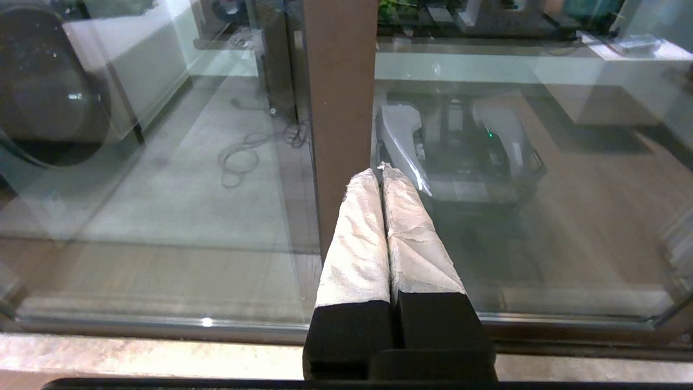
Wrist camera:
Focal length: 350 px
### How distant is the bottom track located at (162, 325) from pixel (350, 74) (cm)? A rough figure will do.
86cm.

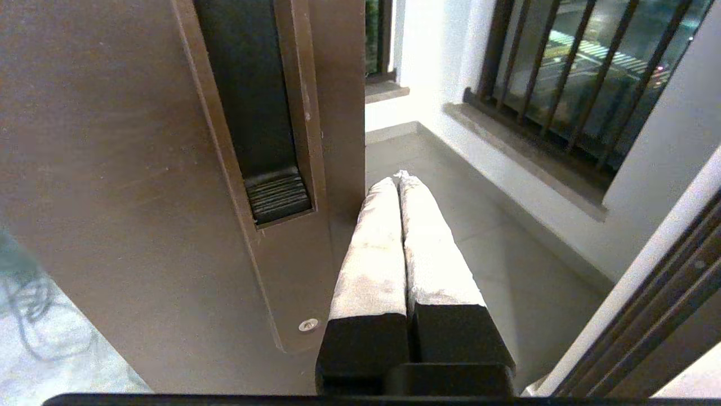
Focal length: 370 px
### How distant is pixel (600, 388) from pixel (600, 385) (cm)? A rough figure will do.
1cm.

